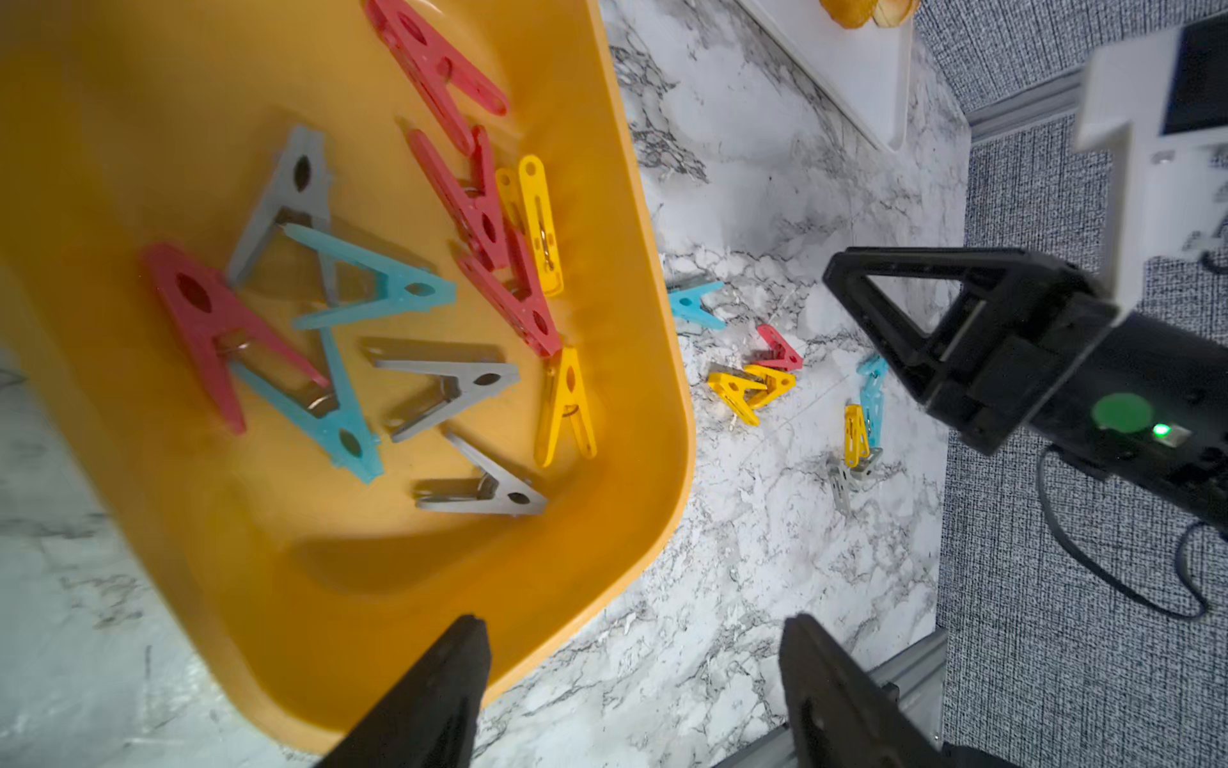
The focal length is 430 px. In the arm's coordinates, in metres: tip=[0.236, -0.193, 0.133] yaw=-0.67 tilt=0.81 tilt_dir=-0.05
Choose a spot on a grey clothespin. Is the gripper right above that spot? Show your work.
Grey clothespin: pixel (505, 494)
Going straight down, the gripper lands at: (454, 512)
Gap right in the picture ≈ 0.021 m
Gap up in the picture ≈ 0.004 m
Picture right, in the arm's axes = (cos(yaw), sin(yaw)) = (cos(-0.67), sin(-0.67)) = (0.784, -0.621)
Picture up, in the arm's axes = (-sin(yaw), cos(yaw)) = (0.621, 0.784)
Move = gap right · picture right + gap up · picture up = 0.021 · (0.784, -0.621) + 0.004 · (0.621, 0.784) = (0.019, -0.010) m
Goal = tip + move = (0.236, -0.193) + (0.019, -0.010) = (0.255, -0.203) m
Length of the move = √(0.019² + (-0.010)²) = 0.021 m
Lined up (within 0.02 m)? 0.021 ≥ 0.02, so no
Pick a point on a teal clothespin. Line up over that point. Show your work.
Teal clothespin: pixel (411, 289)
Going straight down, the gripper lands at: (454, 512)
Gap right in the picture ≈ -0.017 m
Gap up in the picture ≈ 0.084 m
Picture right, in the arm's axes = (cos(yaw), sin(yaw)) = (cos(-0.67), sin(-0.67)) = (0.784, -0.621)
Picture up, in the arm's axes = (-sin(yaw), cos(yaw)) = (0.621, 0.784)
Move = gap right · picture right + gap up · picture up = -0.017 · (0.784, -0.621) + 0.084 · (0.621, 0.784) = (0.039, 0.076) m
Goal = tip + move = (0.236, -0.193) + (0.039, 0.076) = (0.275, -0.117) m
Length of the move = √(0.039² + 0.076²) = 0.085 m
Lined up already (within 0.02 m)? 0.085 ≥ 0.02, so no
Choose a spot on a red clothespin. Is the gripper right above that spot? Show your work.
Red clothespin: pixel (432, 62)
Going straight down, the gripper lands at: (454, 512)
Gap right in the picture ≈ -0.008 m
Gap up in the picture ≈ 0.166 m
Picture right, in the arm's axes = (cos(yaw), sin(yaw)) = (cos(-0.67), sin(-0.67)) = (0.784, -0.621)
Picture up, in the arm's axes = (-sin(yaw), cos(yaw)) = (0.621, 0.784)
Move = gap right · picture right + gap up · picture up = -0.008 · (0.784, -0.621) + 0.166 · (0.621, 0.784) = (0.097, 0.135) m
Goal = tip + move = (0.236, -0.193) + (0.097, 0.135) = (0.333, -0.058) m
Length of the move = √(0.097² + 0.135²) = 0.166 m
Lined up (within 0.02 m)? 0.166 ≥ 0.02, so no
